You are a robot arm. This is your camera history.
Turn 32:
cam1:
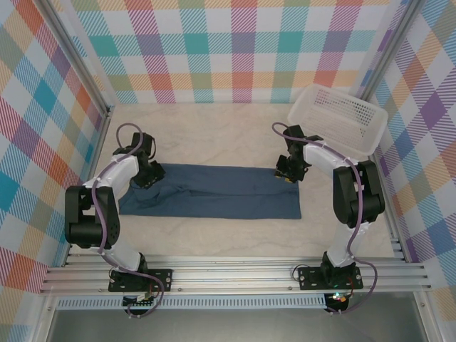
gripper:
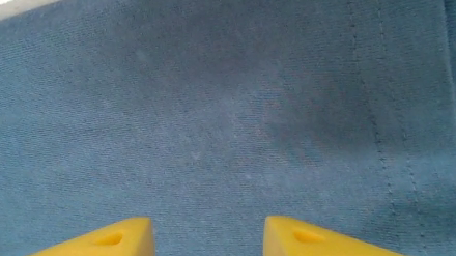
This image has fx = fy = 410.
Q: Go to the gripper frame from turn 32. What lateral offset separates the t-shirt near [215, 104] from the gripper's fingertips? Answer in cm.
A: right 0.3
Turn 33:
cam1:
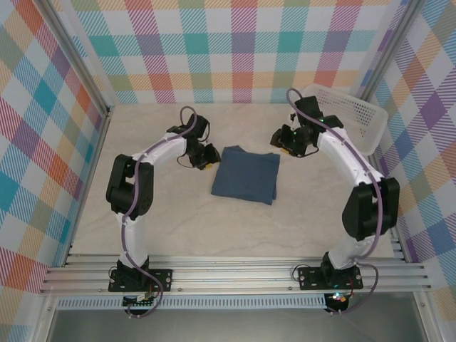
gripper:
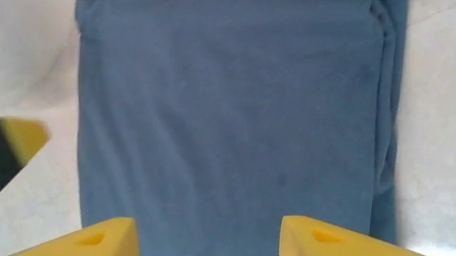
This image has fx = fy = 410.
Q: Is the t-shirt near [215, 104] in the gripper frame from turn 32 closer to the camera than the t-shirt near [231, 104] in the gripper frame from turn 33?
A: yes
